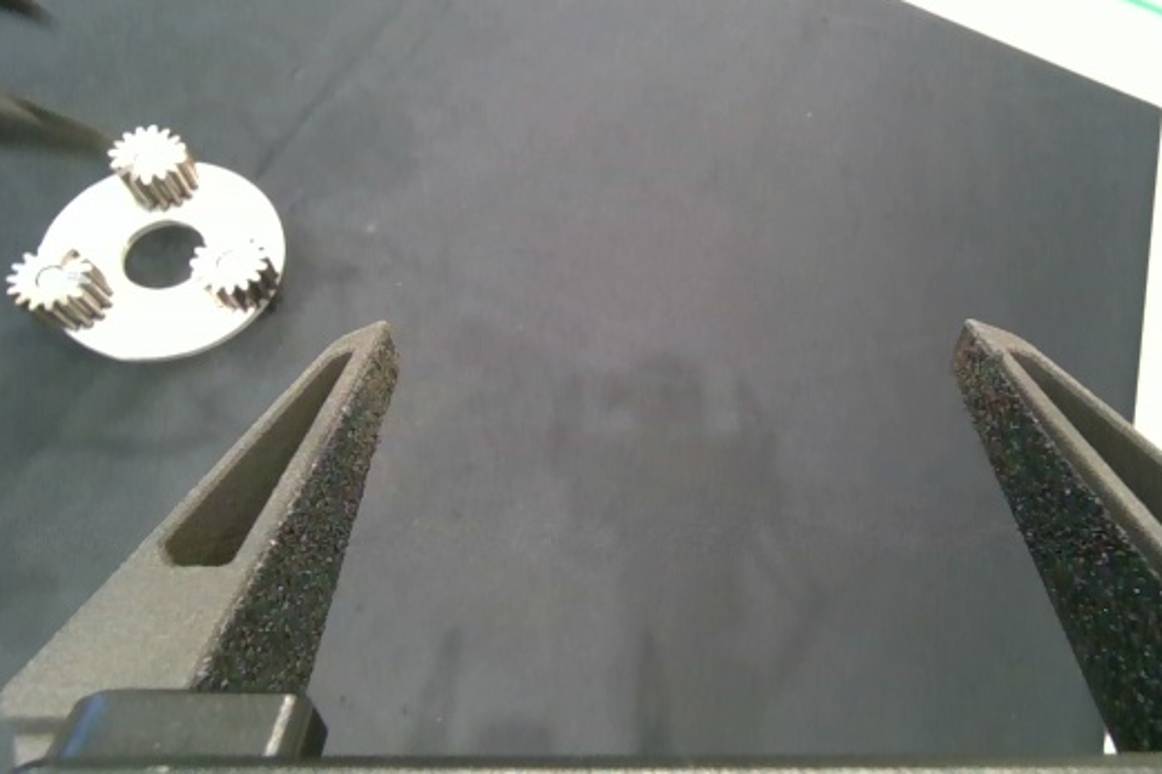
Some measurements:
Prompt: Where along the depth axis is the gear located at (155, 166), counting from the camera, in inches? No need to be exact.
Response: 17 inches.

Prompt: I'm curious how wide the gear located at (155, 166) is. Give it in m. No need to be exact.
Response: 0.05 metres.

